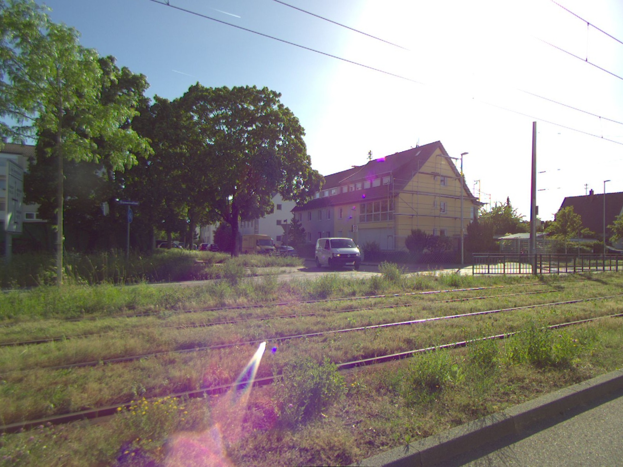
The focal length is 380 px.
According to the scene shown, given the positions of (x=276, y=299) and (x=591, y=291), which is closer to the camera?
(x=276, y=299)

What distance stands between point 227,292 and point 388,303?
4.01m

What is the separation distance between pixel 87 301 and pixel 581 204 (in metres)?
69.6

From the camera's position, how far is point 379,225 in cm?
3958

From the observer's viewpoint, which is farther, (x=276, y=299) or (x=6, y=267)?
(x=6, y=267)

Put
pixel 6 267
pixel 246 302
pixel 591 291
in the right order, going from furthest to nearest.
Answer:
pixel 6 267, pixel 591 291, pixel 246 302

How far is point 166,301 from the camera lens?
28.2ft

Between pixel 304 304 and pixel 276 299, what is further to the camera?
pixel 276 299

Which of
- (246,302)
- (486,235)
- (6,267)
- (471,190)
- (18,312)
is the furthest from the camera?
(471,190)

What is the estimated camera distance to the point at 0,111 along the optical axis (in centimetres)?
901

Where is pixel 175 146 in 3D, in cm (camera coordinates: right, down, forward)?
(-778, -481, 2267)

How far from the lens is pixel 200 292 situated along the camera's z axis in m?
9.51

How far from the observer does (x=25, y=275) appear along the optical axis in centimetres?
1422

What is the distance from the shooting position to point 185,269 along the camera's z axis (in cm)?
1637

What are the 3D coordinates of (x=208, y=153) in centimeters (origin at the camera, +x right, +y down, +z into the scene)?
(-592, -443, 2271)

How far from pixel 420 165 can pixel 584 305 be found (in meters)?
31.8

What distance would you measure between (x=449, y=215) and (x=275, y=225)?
38620 mm

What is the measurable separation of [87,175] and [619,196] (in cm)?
6687

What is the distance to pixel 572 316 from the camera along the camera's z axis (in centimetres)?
712

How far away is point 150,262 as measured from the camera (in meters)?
16.2

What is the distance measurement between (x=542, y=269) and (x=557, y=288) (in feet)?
21.6

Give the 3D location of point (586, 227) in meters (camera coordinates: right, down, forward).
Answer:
(38.35, -0.76, 51.06)

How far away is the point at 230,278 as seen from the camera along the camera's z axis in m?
11.0
